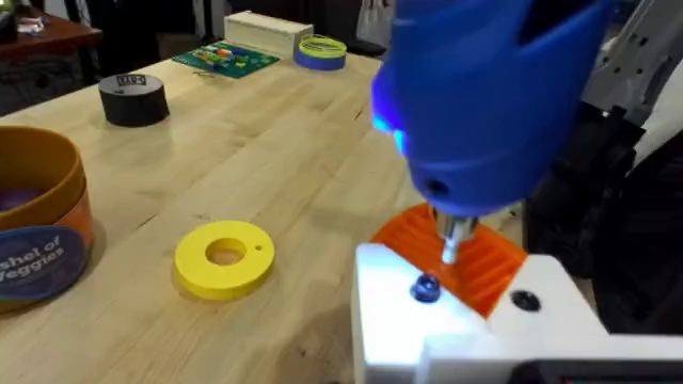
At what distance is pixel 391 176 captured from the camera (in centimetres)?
53.5

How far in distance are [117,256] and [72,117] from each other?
314 millimetres

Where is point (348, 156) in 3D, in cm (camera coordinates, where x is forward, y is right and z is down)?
(56.8, 1.4, -5.8)

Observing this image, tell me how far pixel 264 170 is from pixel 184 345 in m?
0.260

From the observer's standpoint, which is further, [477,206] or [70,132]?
[70,132]

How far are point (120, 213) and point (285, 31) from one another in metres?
0.634

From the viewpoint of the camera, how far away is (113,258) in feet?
1.180

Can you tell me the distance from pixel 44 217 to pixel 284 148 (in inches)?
12.85

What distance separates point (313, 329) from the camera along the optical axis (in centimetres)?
32.5

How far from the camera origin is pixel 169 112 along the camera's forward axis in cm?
60.8

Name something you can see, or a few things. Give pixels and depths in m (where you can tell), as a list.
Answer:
- white holder (470, 321)
- orange bucket (37, 218): 0.271 m
- green board (219, 58): 0.829 m
- small dark screw (426, 288)
- blue-yellow ring (321, 49)
- flat yellow disc (225, 256): 0.375 m

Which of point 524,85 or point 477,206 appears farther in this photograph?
point 477,206

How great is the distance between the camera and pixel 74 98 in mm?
607

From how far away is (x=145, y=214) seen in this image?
41.3 cm

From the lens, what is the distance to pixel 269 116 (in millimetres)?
641

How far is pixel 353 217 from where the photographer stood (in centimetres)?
45.3

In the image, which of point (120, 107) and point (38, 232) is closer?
point (38, 232)

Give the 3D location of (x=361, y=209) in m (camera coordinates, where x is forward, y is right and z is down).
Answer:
(0.466, 0.027, 0.016)
